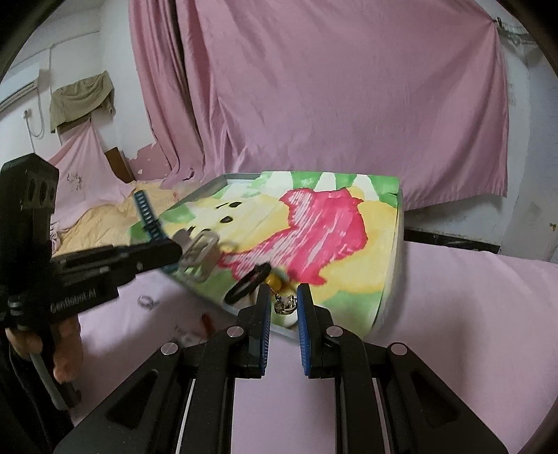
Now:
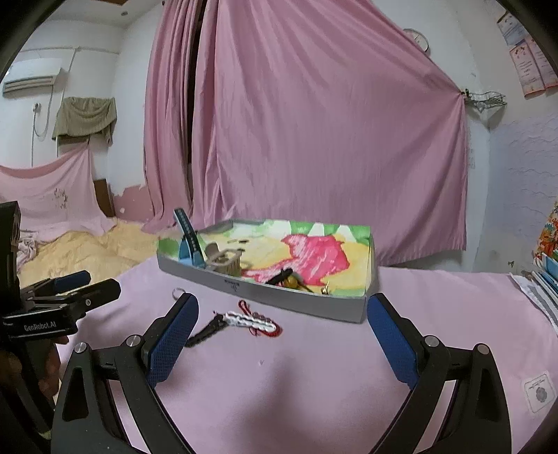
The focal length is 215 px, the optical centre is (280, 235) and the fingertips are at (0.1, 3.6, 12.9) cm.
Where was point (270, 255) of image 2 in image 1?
[262, 225]
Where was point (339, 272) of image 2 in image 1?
[350, 255]
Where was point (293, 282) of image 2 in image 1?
[274, 283]
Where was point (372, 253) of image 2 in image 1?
[400, 219]
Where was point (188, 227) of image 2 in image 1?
[148, 213]
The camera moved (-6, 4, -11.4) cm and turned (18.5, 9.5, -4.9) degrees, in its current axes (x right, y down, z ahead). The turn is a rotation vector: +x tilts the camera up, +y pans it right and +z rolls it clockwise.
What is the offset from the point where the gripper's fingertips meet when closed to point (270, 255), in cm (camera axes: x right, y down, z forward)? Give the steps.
In image 1: (262, 225)
Lens distortion: small
Corrected for the turn = (262, 225) rotated by (-18.5, -9.5, 4.9) degrees = (221, 294)
Disparity in x = 221 − 270 = -49 px
Pixels from centre = 221 − 280 = -59 px
Depth = (focal length × move right − pixels from centre × move ahead) / disparity = (215 × (-6) − (-59) × (-11.4)) / (-49) = (-1290 − 672.6) / (-49) = -1962.6 / (-49) = 40.1 cm
Right of the camera = (x − centre x) × depth / focal length = (270 − 280) × 40.1 / 215 = -1.9 cm
Down from the camera = (y − centre y) × depth / focal length = (255 − 235) × 40.1 / 215 = 3.7 cm
From the fingertips = (right, down, depth) − fingertips = (-1.9, 3.7, 40.1) − (0.1, 3.6, 12.9) = (-2.0, 0.1, 27.2) cm
Between the fingers? no
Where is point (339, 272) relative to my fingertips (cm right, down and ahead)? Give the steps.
In image 1: (350, 255)
Lens distortion: small
Corrected for the turn = (350, 255) rotated by (-18.5, -9.5, 4.9) degrees = (311, 332)
Disparity in y = 332 − 272 = 60 px
Pixels from centre = 332 − 235 = 97 px
Depth = (focal length × move down − pixels from centre × move ahead) / disparity = (215 × 4 − 97 × (-11.4)) / 60 = (860 − (-1105.8)) / 60 = 1965.8 / 60 = 32.8 cm
Right of the camera ≈ 9.3 cm
Down from the camera ≈ 5.8 cm
From the fingertips = (right, down, depth) − fingertips = (9.3, 5.8, 32.8) − (0.1, 3.6, 12.9) = (9.2, 2.2, 19.9) cm
Between the fingers? no
